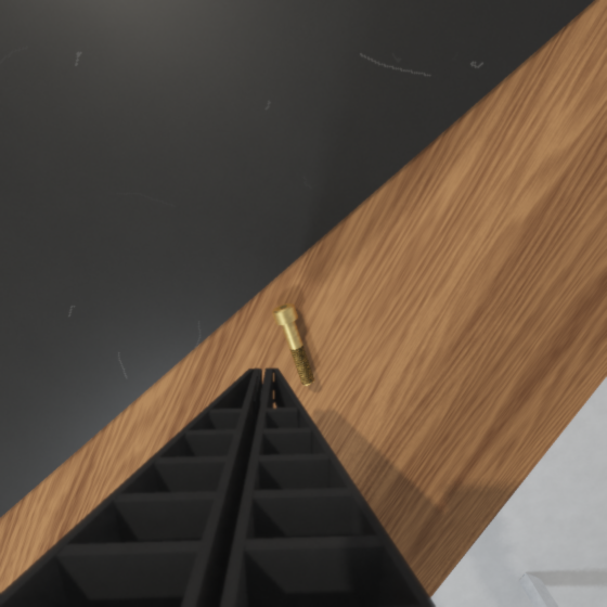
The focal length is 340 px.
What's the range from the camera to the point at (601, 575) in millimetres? about 1310 mm
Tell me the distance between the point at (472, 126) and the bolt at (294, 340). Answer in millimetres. about 103 mm
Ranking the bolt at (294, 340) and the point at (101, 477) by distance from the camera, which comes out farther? the point at (101, 477)
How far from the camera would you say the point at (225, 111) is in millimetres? about 122 mm
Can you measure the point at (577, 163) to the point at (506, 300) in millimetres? about 56 mm
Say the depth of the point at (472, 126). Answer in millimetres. about 125 mm
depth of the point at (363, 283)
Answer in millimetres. about 140 mm
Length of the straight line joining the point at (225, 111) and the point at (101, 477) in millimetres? about 170 mm
